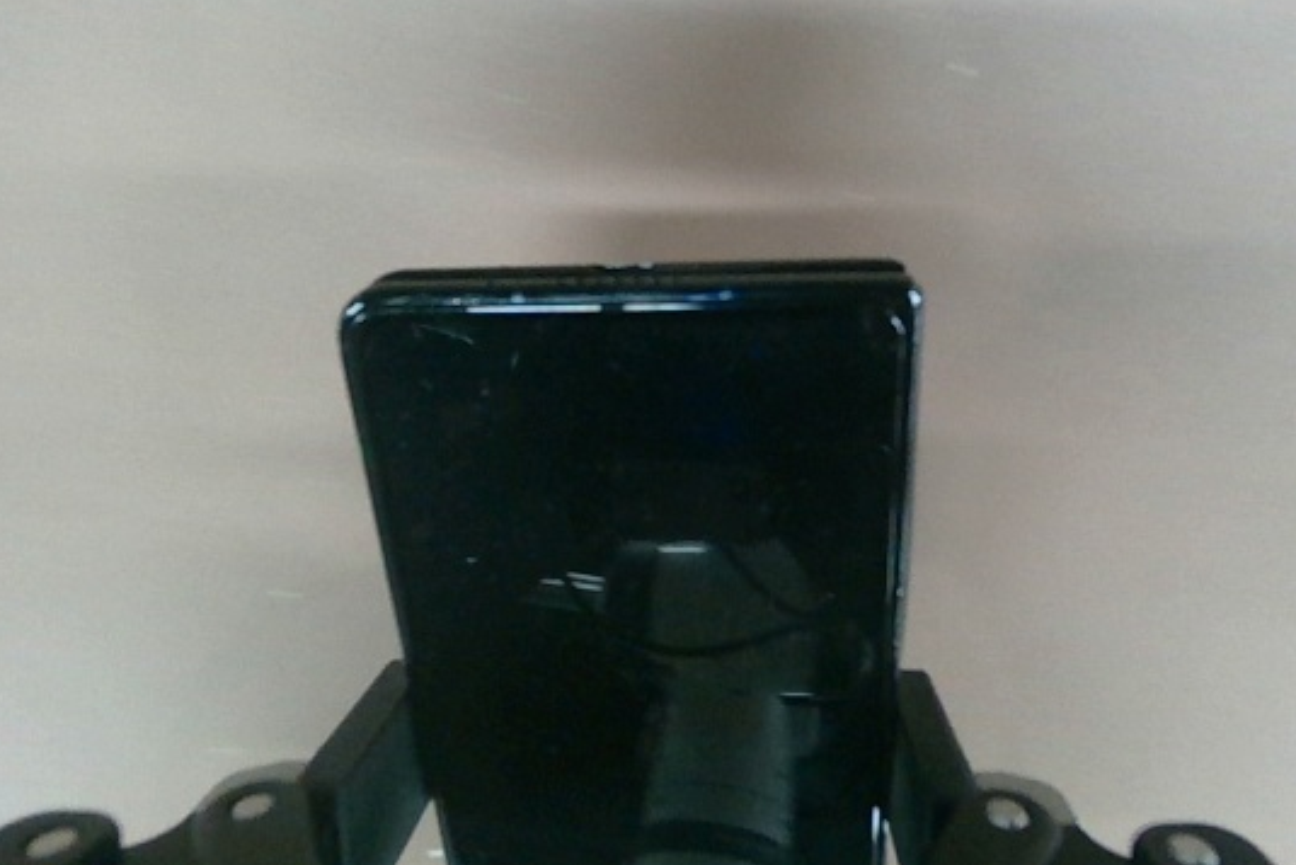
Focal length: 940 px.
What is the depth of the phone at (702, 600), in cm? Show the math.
True span ~ 6.7 cm
Edge pixels: (397, 608), (901, 596)
Span in the image = sqrt((901 - 397)**2 + (608 - 596)**2) = 504 px
Depth = focal length * true span / span in the image = 940 * 6.7 / 504 = 12.5 cm
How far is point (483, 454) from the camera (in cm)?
11.7
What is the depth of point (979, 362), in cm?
20.4
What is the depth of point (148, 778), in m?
0.266
